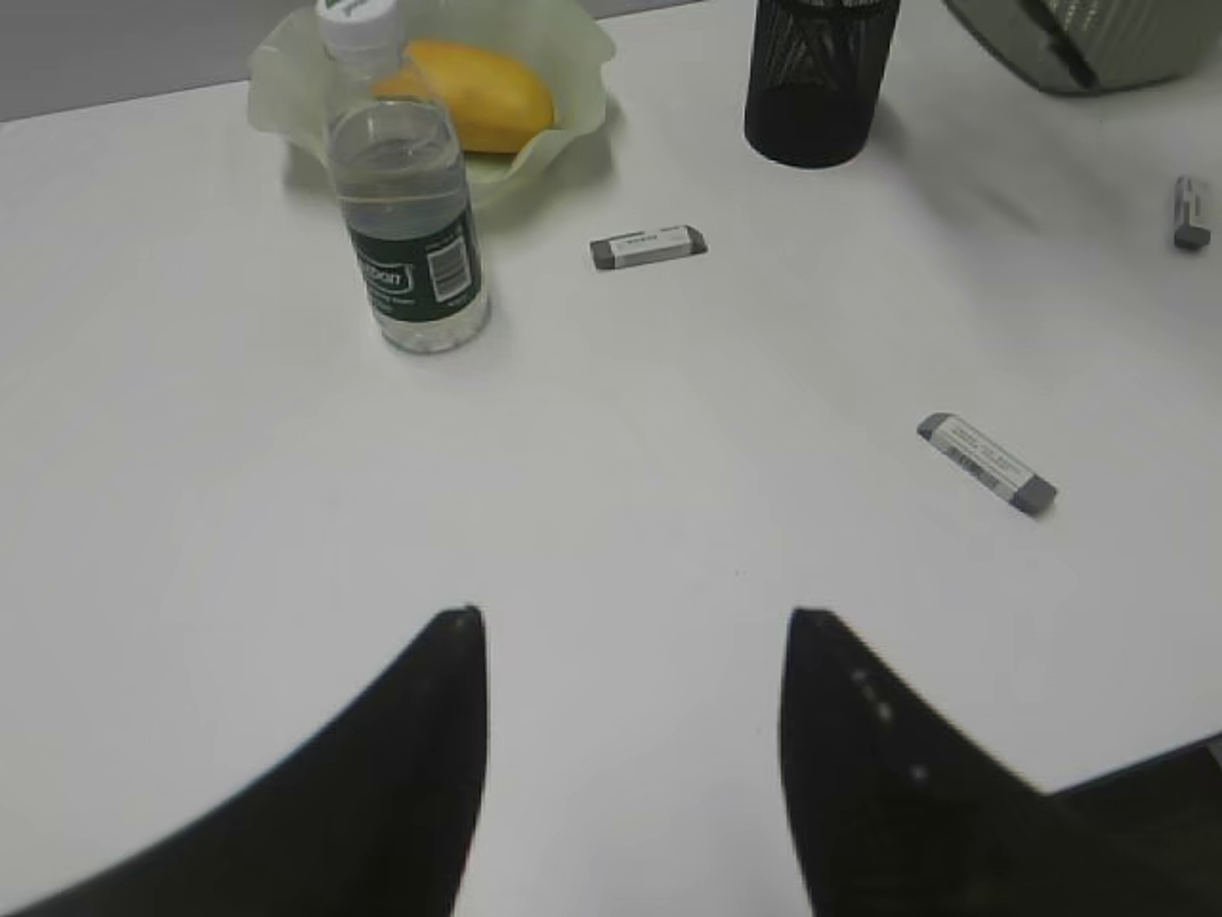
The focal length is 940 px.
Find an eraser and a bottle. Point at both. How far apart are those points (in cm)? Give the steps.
Eraser: pixel (988, 465), depth: about 42.6 cm
Bottle: pixel (405, 218), depth: about 41.6 cm
Difference across the image: about 28.3 cm
Depth difference = 42.6 - 41.6 = 1.0 cm
Straight-line distance = sqrt(difference across the image^2 + depth difference^2) = sqrt(28.3^2 + 1.0^2) = 28.3 cm
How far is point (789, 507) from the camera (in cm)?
42.3
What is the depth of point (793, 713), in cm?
11.1
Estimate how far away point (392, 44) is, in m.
0.372
